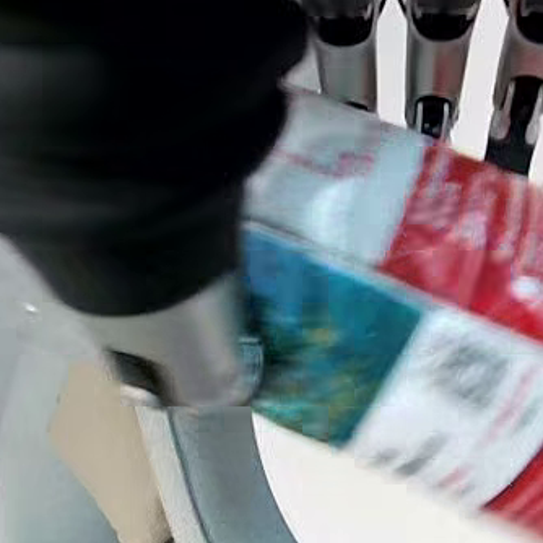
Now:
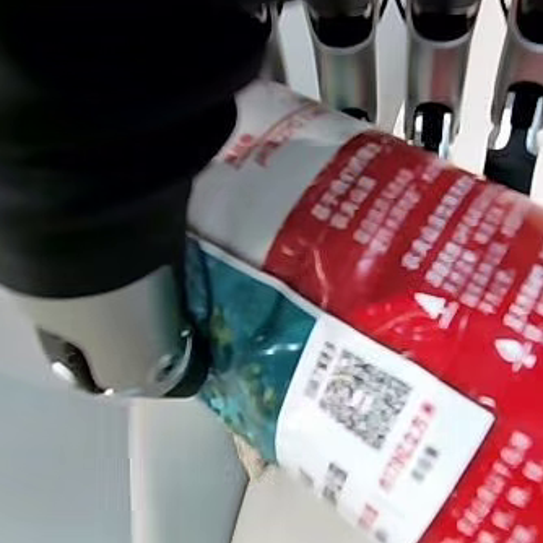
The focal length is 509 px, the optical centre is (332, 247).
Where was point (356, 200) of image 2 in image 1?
moved
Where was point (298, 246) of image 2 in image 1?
moved
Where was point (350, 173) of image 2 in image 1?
moved
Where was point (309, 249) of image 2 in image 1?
moved
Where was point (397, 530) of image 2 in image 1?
moved
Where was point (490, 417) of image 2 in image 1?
moved
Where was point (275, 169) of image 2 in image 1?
moved
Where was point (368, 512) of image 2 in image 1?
moved
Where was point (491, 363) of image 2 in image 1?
moved
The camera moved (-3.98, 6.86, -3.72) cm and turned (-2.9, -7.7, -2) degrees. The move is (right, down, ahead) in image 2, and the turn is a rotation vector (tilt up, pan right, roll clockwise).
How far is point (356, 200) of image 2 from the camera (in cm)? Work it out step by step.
Same point in image 1: it moved, so can't triangulate
Estimated depth ≈ 8.5 cm
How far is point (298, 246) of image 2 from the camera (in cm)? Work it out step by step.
Same point in image 1: it moved, so can't triangulate
Estimated depth ≈ 8.4 cm
